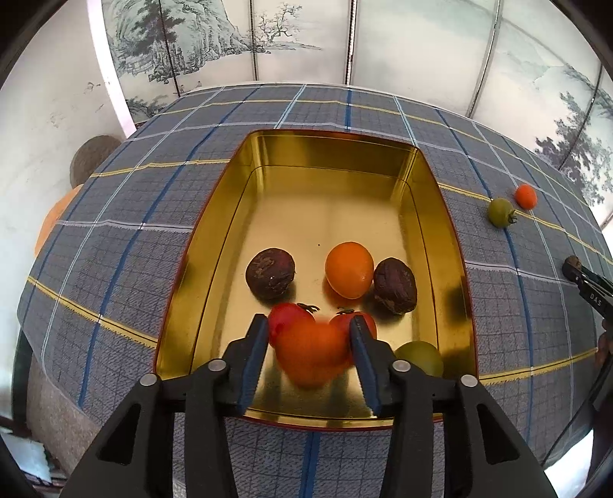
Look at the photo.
sensor-to-gold tin near x=230, y=215 distance (centimetres) = 19.8
sensor-to-blurred orange fruit near x=312, y=353 distance (centimetres) = 10.6
straight-line distance the gold tin near x=230, y=215 to the blurred orange fruit near x=312, y=353 (centimetres) = 14.3
viewer distance to point x=271, y=113 (centimetres) = 33.6
